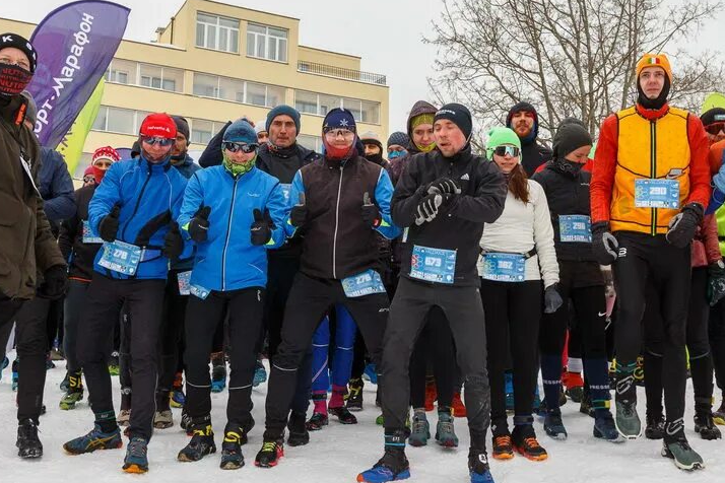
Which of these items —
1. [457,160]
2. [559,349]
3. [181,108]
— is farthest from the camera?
[181,108]

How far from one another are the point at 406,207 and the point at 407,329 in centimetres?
73

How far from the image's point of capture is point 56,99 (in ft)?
27.5

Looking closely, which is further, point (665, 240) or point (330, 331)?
point (330, 331)

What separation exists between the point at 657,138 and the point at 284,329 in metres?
2.72

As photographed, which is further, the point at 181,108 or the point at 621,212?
the point at 181,108

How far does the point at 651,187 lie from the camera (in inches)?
189

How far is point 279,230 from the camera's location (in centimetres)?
490

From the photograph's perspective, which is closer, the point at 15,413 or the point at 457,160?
the point at 457,160

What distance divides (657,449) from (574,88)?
50.6 ft

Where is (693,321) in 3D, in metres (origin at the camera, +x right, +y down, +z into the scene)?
(2.30, 0.55, 5.30)

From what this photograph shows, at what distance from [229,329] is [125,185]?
1.20 metres

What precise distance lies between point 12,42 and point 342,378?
3.70 m

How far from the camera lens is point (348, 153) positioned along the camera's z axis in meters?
5.01

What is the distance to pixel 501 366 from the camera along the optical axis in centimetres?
497

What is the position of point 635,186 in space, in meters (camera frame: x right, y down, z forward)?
(1.76, -0.36, 4.84)

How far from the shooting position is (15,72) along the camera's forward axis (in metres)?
3.38

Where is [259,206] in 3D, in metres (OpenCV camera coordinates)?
(-0.68, -0.23, 4.89)

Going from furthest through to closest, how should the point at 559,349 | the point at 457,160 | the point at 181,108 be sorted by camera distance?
1. the point at 181,108
2. the point at 559,349
3. the point at 457,160

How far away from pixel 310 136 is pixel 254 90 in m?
4.19

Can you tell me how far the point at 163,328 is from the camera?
581cm

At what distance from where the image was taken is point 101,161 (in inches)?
273

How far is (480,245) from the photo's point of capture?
16.2 ft
